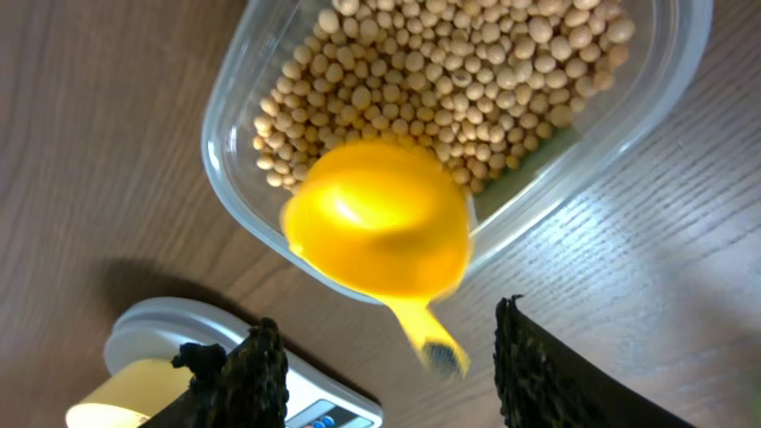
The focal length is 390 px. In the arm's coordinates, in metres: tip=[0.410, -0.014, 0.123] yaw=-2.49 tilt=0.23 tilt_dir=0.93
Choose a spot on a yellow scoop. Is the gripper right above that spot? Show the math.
Yellow scoop: pixel (373, 220)
Where the gripper would land: (409, 241)
Offset right in the picture ≈ -0.014 m
Offset up in the picture ≈ 0.007 m
Picture right, in the arm's axes = (cos(yaw), sin(yaw)) = (cos(-2.49), sin(-2.49)) = (-0.795, -0.606)
Picture up, in the arm's axes = (-sin(yaw), cos(yaw)) = (0.606, -0.795)
Move = offset right * picture right + offset up * picture up = -0.014 * (-0.795, -0.606) + 0.007 * (0.606, -0.795) = (0.015, 0.003) m
Goal = tip + move = (0.410, -0.014) + (0.015, 0.003) = (0.425, -0.011) m
Length of the move = sqrt(0.015^2 + 0.003^2) = 0.015 m
Lined up (within 0.02 m)? 0.015 < 0.02, so yes
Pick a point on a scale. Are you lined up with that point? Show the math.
Scale: pixel (168, 321)
Where the gripper would land: (409, 241)
Offset right in the picture ≈ -0.180 m
Offset up in the picture ≈ -0.128 m
Picture right, in the arm's axes = (cos(yaw), sin(yaw)) = (cos(-2.49), sin(-2.49)) = (-0.795, -0.606)
Picture up, in the arm's axes = (-sin(yaw), cos(yaw)) = (0.606, -0.795)
Move = offset right * picture right + offset up * picture up = -0.180 * (-0.795, -0.606) + (-0.128) * (0.606, -0.795) = (0.066, 0.211) m
Goal = tip + move = (0.410, -0.014) + (0.066, 0.211) = (0.476, 0.197) m
Length of the move = sqrt(0.066^2 + 0.211^2) = 0.221 m
Lined up (within 0.02 m)? 0.221 >= 0.02, so no
